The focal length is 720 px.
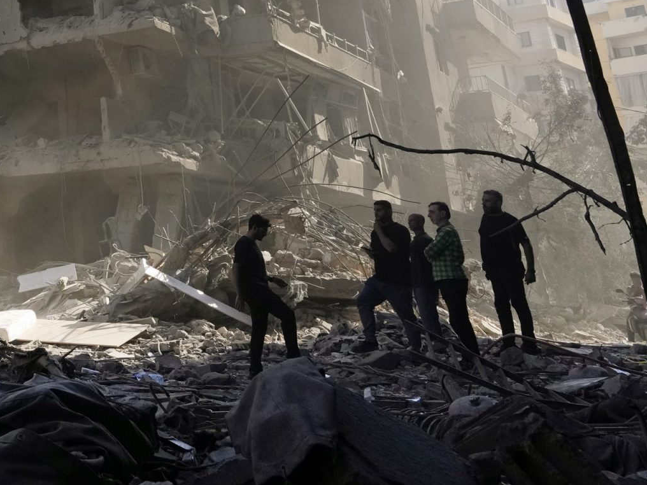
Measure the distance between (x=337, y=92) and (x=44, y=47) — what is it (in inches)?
412

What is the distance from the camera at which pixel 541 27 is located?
49.4 m

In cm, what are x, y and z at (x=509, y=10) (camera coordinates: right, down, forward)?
(1166, -1483, 4963)

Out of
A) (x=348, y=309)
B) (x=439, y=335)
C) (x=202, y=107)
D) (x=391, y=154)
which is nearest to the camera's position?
(x=439, y=335)

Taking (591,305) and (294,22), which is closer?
(294,22)

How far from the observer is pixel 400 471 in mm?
2280

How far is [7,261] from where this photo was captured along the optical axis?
18.7 meters

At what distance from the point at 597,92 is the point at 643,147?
134 feet

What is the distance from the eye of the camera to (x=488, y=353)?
6.99 m

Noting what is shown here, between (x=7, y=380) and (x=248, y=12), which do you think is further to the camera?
(x=248, y=12)

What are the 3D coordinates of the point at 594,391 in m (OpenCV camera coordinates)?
(1.59, 0.90, 4.54)

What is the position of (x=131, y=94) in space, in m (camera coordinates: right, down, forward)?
(-5.10, -3.94, 18.78)

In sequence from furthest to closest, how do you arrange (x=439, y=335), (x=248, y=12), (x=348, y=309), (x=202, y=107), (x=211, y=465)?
(x=248, y=12) → (x=202, y=107) → (x=348, y=309) → (x=439, y=335) → (x=211, y=465)

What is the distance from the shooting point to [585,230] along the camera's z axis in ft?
94.6

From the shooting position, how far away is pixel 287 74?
21.4 m

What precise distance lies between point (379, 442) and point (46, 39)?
18137 mm

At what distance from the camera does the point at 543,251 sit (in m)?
27.8

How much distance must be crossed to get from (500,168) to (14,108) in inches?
685

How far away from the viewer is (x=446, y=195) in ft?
99.3

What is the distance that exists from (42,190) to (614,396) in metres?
18.9

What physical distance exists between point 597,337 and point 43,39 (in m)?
15.9

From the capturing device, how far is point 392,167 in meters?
28.4

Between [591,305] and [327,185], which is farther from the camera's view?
[591,305]
